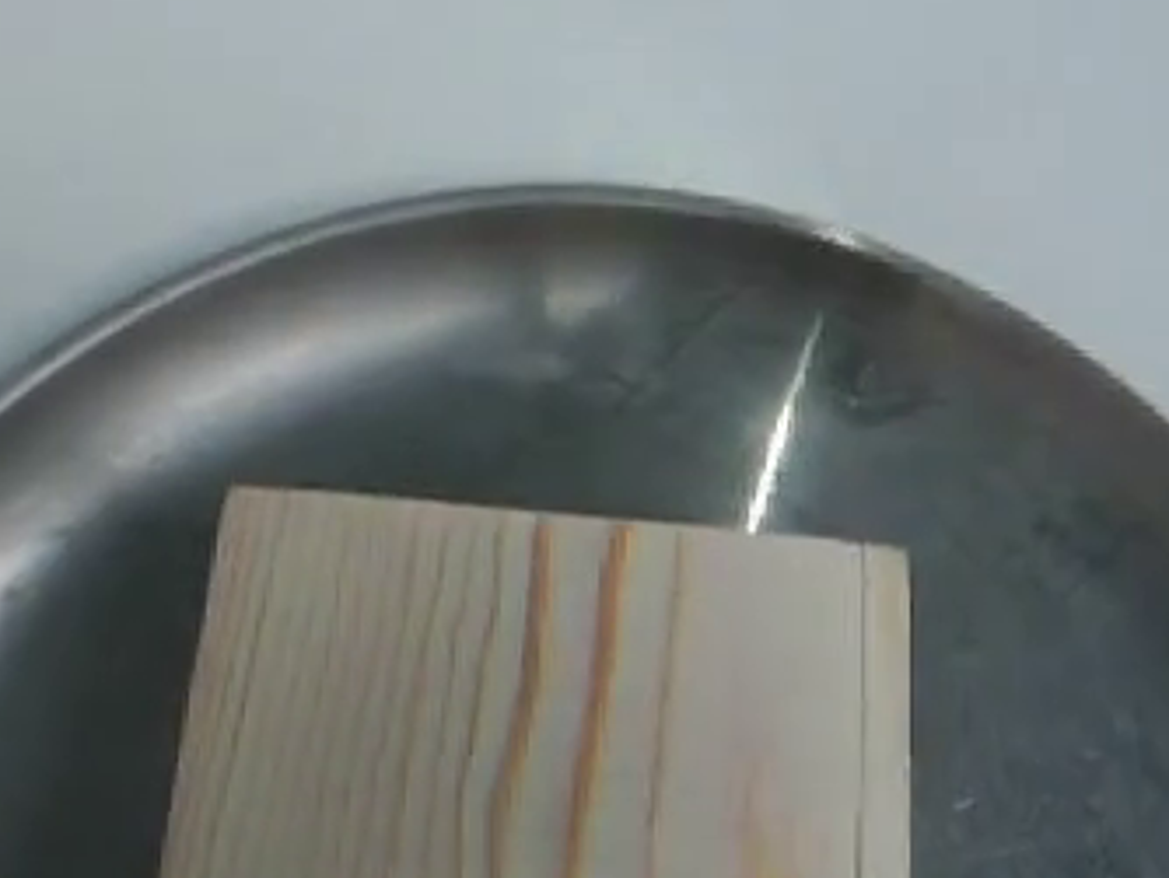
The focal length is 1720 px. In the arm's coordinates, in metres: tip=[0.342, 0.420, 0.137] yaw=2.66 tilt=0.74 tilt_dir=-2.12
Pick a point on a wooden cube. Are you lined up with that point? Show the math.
Wooden cube: pixel (547, 683)
Spot straight below the gripper: (520, 844)
Gap right in the image ≈ 0.003 m
Gap up in the image ≈ 0.016 m
Image right, in the arm's axes = (cos(yaw), sin(yaw)) = (cos(2.66), sin(2.66)) = (-0.886, 0.463)
Image up, in the arm's axes = (-sin(yaw), cos(yaw)) = (-0.463, -0.886)
Move = gap right × image right + gap up × image up = 0.003 × (-0.886, 0.463) + 0.016 × (-0.463, -0.886) = (-0.010, -0.013) m
New position = tip + move = (0.342, 0.420) + (-0.010, -0.013) = (0.332, 0.407) m
Distance to move = √((-0.010)² + (-0.013)²) = 0.016 m
Lined up (within 0.02 m)? 0.016 < 0.02, so yes
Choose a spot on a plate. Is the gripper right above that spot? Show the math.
Plate: pixel (491, 281)
Spot straight below the gripper: (520, 844)
Gap right in the image ≈ -0.001 m
Gap up in the image ≈ 0.095 m
Image right, in the arm's axes = (cos(yaw), sin(yaw)) = (cos(2.66), sin(2.66)) = (-0.886, 0.463)
Image up, in the arm's axes = (-sin(yaw), cos(yaw)) = (-0.463, -0.886)
Move = gap right × image right + gap up × image up = -0.001 × (-0.886, 0.463) + 0.095 × (-0.463, -0.886) = (-0.043, -0.085) m
New position = tip + move = (0.342, 0.420) + (-0.043, -0.085) = (0.299, 0.335) m
Distance to move = √((-0.043)² + (-0.085)²) = 0.095 m
Lined up (within 0.02 m)? 0.095 ≥ 0.02, so no
